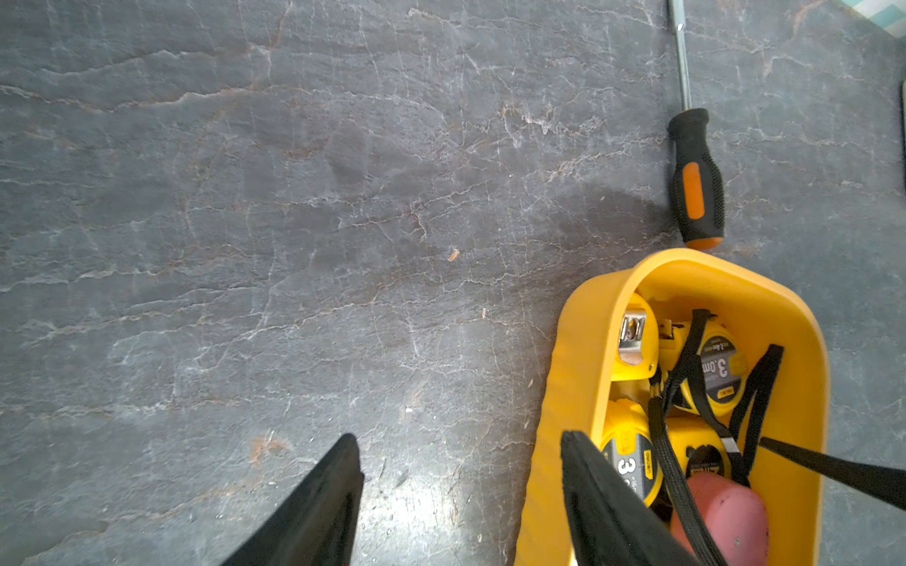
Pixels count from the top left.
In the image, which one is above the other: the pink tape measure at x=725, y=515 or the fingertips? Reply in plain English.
The fingertips appear above the pink tape measure at x=725, y=515 in the image.
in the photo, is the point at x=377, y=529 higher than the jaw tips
No.
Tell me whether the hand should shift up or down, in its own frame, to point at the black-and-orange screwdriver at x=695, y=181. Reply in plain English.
It's up.
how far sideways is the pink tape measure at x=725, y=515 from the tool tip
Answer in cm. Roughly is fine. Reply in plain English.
About 16 cm to the right.
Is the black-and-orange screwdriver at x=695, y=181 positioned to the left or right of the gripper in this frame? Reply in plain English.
Right.
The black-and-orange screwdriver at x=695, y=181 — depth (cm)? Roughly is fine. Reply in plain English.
The depth is 22 cm.
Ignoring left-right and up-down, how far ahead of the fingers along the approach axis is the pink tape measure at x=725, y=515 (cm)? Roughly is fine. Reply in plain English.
Something like 4 cm.
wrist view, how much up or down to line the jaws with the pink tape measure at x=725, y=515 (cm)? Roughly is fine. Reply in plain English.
Just 11 cm down.
